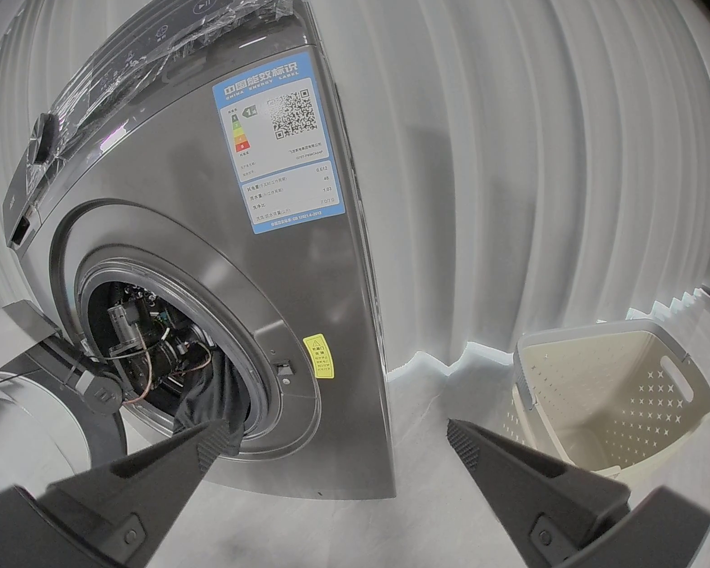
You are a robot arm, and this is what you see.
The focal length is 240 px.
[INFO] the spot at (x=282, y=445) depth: 29.8 cm
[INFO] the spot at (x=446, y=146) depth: 47.7 cm
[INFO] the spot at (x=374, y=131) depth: 48.7 cm
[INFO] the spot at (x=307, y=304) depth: 18.6 cm
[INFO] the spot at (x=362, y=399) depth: 23.6 cm
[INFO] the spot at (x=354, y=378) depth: 22.1 cm
